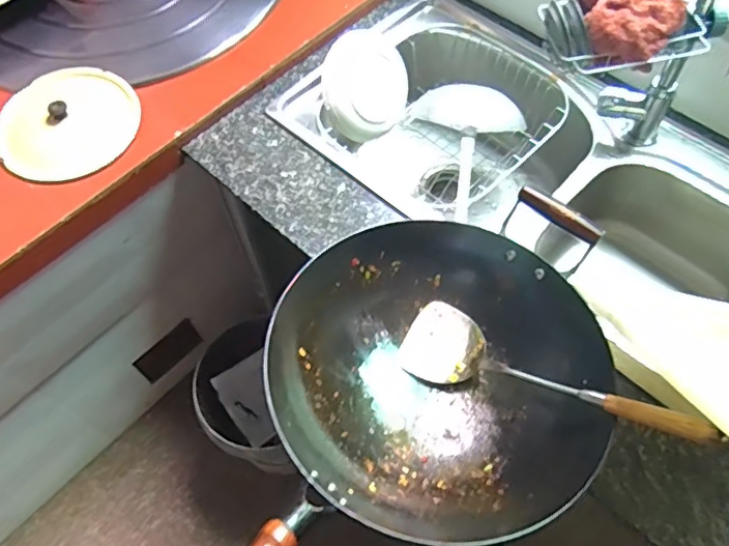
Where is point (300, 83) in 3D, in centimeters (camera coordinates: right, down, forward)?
(-10.3, -30.6, 94.3)

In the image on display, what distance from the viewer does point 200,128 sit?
0.894m

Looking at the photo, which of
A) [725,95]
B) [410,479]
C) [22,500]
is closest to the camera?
[410,479]

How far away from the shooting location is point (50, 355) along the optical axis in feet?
3.317

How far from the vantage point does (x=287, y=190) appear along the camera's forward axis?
85.0 cm

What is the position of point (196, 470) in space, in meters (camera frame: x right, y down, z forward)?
(-0.368, 0.432, 1.278)

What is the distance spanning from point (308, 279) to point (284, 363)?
0.318 feet

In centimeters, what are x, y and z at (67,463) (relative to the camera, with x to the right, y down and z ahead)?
(-65.9, 42.3, 129.8)

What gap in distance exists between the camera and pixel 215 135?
89.6 centimetres

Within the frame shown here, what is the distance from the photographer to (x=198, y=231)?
1.137 m

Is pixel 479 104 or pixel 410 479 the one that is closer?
pixel 410 479

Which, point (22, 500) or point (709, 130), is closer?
point (709, 130)

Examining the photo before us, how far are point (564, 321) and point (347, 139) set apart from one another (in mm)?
500

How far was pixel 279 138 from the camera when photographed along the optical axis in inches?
35.36

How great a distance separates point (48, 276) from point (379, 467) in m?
0.566

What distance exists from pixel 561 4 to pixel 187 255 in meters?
0.805

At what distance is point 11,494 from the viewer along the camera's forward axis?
47.57 inches

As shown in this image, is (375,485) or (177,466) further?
(177,466)

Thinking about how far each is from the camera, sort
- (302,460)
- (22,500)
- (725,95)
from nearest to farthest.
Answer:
(302,460) → (725,95) → (22,500)

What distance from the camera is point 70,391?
1168 mm

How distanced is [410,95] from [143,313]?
2.222ft

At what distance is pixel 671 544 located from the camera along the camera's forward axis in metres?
0.616

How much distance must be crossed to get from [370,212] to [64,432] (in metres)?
0.865
